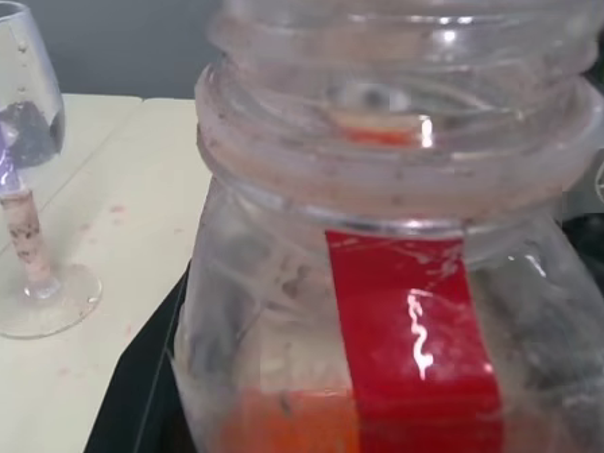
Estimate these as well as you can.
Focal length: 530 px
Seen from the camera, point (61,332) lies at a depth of 32.3 cm.
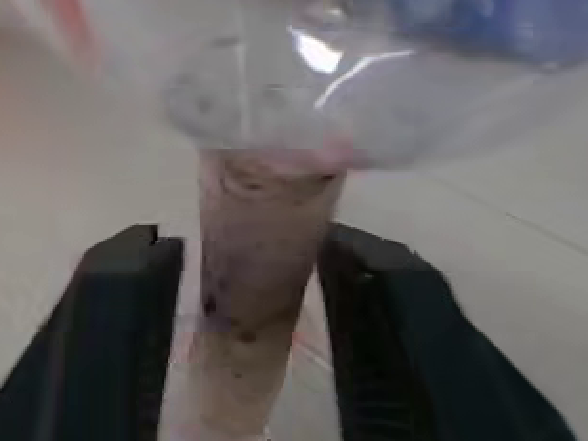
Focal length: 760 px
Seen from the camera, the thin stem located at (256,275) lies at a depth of 8.7 cm.
